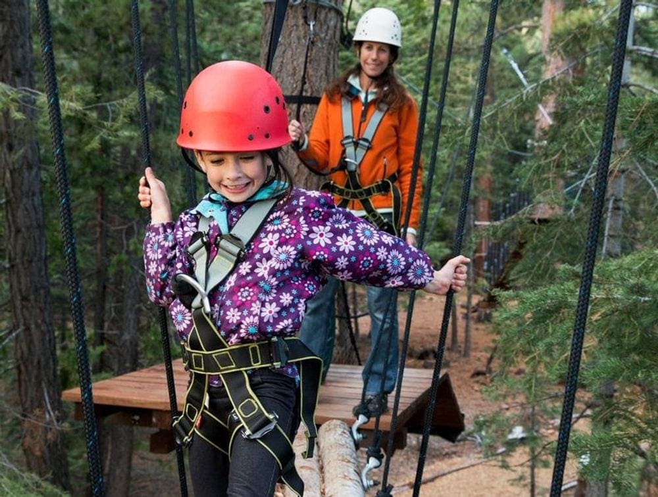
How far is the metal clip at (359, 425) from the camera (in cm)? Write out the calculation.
Edges: (364, 415), (355, 444)
True size ~ 12.9 cm
Apparent size = sqrt((364 - 355)**2 + (444 - 415)**2) = 30 px
Focal length ~ 840 px
Distance from the camera = focal length * true size / apparent size = 840 * 12.9 / 30 = 361.2 cm
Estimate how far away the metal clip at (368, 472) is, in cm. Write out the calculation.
Edges: (374, 457), (364, 489)
True size ~ 12.7 cm
Apparent size = sqrt((374 - 364)**2 + (489 - 457)**2) = 34 px
Distance from the camera = focal length * true size / apparent size = 840 * 12.7 / 34 = 313.8 cm
